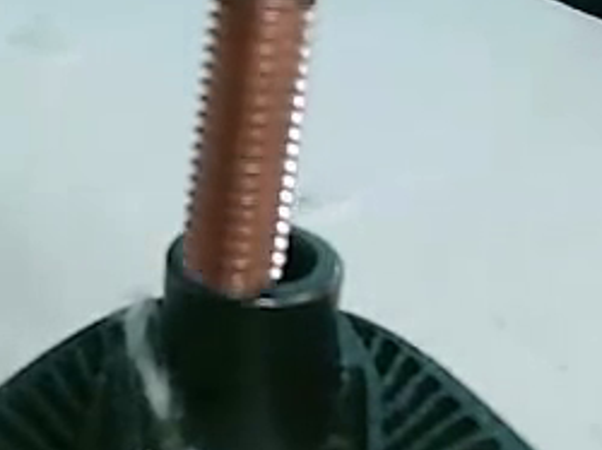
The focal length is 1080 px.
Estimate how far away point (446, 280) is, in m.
0.323
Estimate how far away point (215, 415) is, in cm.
11.9
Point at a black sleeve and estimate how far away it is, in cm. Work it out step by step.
Location: (249, 419)
Edge pixels: (148, 404), (338, 404)
Span in pixels = 338 - 148 = 190 px
Actual span ≈ 2.2 cm
Depth = focal length * actual span / span in pixels = 1080 * 2.2 / 190 = 12.5 cm
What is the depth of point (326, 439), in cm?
12.5
